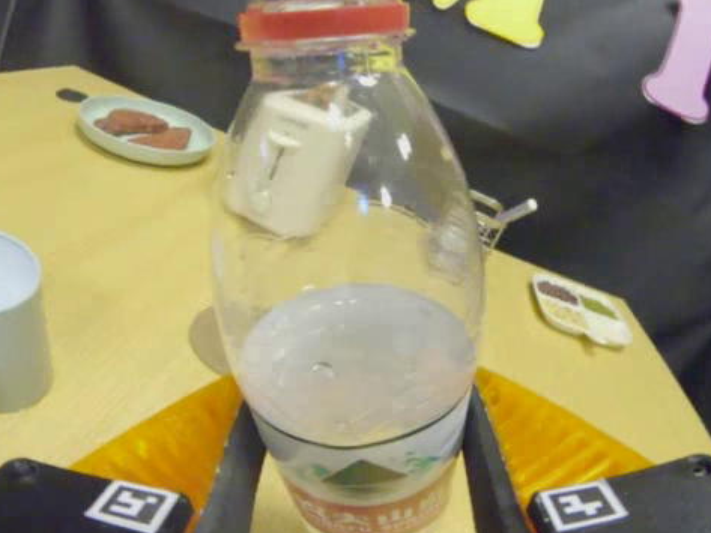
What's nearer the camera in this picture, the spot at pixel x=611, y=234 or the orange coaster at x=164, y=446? The orange coaster at x=164, y=446 is closest.
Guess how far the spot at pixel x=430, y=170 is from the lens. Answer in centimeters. 8.9 centimeters from the camera.
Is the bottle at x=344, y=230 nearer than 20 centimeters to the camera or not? yep
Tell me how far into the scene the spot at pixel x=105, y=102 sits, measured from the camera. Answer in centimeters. 65.7 centimeters.
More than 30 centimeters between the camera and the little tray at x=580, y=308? yep
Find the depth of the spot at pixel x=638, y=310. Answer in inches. 36.0 inches.
